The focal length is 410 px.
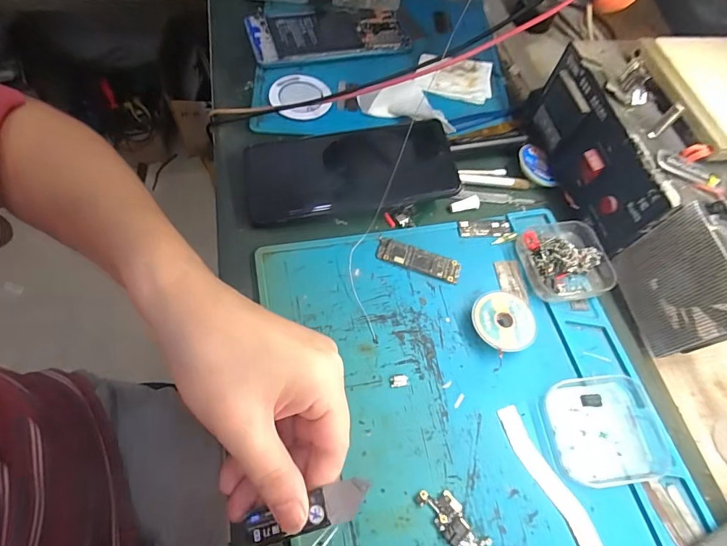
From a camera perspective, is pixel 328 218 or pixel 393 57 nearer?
pixel 328 218

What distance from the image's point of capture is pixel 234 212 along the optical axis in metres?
0.325

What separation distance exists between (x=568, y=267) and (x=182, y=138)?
1215 millimetres

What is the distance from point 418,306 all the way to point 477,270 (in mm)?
59

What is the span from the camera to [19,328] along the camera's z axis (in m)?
1.004

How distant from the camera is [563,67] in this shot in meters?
0.337

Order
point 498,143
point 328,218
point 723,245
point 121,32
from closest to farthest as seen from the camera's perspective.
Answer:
point 723,245 < point 328,218 < point 498,143 < point 121,32

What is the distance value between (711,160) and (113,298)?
1.210 meters

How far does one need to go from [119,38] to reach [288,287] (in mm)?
1426

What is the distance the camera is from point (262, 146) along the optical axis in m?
0.351

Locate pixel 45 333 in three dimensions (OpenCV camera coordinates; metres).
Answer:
(-0.794, 0.152, 1.024)

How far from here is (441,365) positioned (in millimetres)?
281

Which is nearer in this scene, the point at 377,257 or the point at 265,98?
the point at 377,257

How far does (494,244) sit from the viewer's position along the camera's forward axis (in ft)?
1.095

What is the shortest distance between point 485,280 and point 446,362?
7.7cm

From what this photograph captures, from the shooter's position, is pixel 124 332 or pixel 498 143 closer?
pixel 498 143

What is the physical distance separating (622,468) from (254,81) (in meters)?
0.423

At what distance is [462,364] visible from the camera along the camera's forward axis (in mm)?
282

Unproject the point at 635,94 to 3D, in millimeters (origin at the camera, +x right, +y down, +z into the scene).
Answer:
(192, -126, 293)

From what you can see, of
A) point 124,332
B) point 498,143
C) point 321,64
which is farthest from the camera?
point 124,332

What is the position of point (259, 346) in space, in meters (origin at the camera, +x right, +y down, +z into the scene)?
(-0.051, 0.036, 0.201)

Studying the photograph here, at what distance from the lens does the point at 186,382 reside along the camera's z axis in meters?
0.191

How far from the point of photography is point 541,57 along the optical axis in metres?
0.423
